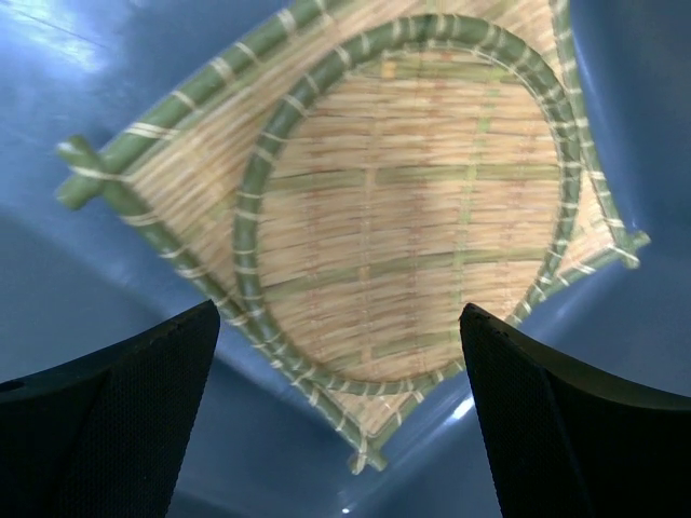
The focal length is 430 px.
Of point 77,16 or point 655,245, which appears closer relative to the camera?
point 77,16

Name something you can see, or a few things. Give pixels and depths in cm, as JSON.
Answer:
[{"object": "yellow mat", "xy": [200, 135], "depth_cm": 15.6}, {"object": "tan plate", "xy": [415, 205], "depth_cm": 20.9}]

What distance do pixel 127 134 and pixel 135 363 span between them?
3.25 inches

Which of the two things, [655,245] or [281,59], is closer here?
[281,59]

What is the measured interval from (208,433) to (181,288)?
8.7 cm

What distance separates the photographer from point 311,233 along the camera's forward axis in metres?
0.191

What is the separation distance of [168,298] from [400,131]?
5.02 inches

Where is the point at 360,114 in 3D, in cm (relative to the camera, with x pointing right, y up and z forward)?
(0.2, 6.0, 18.0)

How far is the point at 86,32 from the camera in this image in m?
0.141

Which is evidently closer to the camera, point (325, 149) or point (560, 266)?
point (325, 149)

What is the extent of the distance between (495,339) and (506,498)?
0.038 m

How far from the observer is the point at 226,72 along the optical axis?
15.2 centimetres

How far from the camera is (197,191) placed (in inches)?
6.41

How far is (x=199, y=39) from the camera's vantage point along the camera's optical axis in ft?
0.506

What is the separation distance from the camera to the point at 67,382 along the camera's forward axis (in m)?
0.078

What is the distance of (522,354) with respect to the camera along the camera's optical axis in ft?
0.311

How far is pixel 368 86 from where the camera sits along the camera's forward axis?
17.7 cm

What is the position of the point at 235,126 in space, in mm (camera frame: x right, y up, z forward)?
(-46, 49, 162)
